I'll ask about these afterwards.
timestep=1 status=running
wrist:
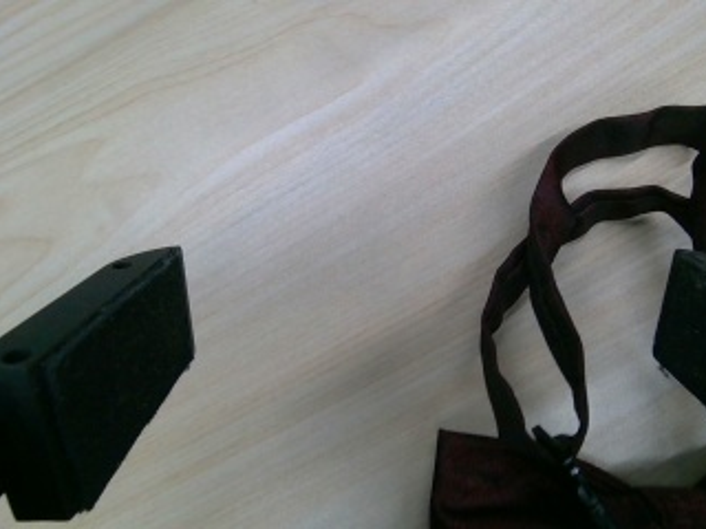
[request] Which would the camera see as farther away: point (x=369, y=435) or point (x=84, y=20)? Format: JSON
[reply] {"answer": "point (x=84, y=20)"}
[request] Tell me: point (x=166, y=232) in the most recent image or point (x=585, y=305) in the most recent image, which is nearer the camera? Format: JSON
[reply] {"answer": "point (x=585, y=305) in the most recent image"}
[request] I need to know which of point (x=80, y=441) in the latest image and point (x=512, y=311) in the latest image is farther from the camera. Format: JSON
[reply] {"answer": "point (x=512, y=311) in the latest image"}
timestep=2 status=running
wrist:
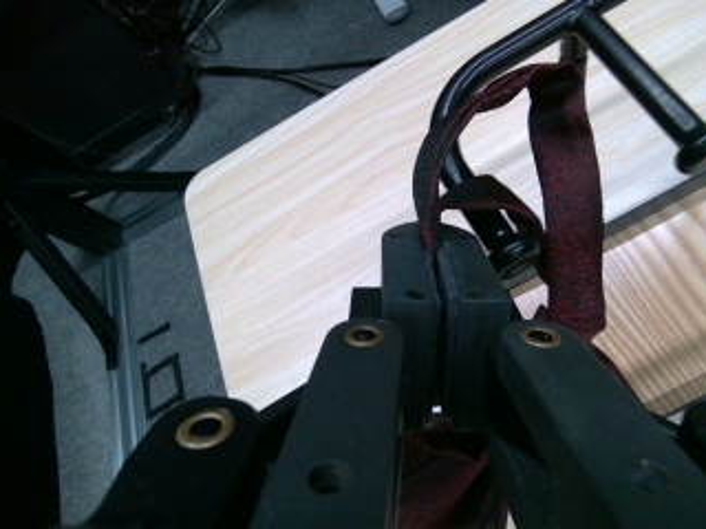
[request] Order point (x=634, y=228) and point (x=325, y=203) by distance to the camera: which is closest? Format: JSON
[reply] {"answer": "point (x=634, y=228)"}
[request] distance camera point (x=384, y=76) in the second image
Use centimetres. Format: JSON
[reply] {"answer_cm": 39.4}
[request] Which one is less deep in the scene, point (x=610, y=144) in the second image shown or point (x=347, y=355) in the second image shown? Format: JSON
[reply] {"answer": "point (x=347, y=355) in the second image shown"}
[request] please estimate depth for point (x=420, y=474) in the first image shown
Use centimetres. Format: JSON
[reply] {"answer_cm": 13.5}
